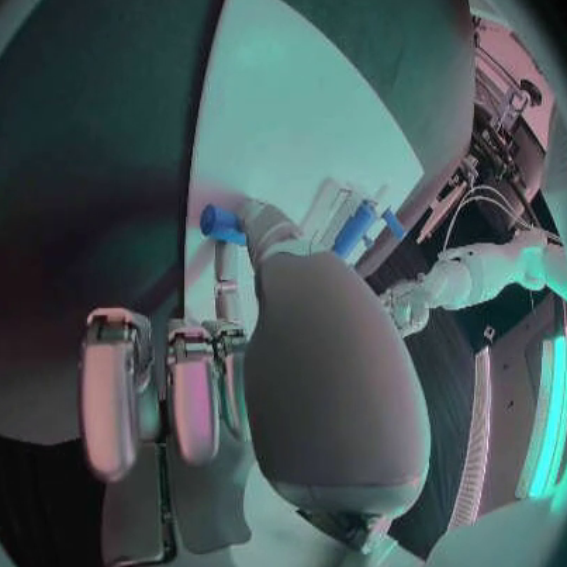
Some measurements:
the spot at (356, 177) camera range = 17.3 centimetres
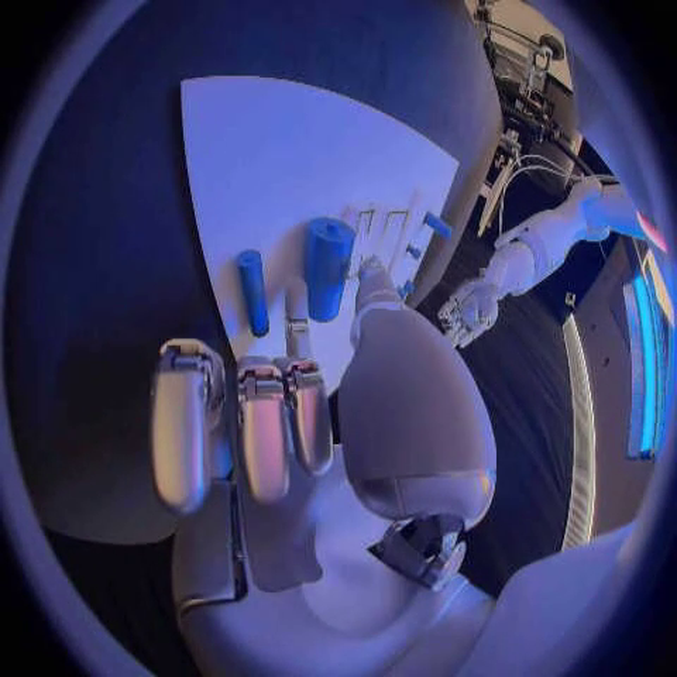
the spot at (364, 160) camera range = 12.4 centimetres
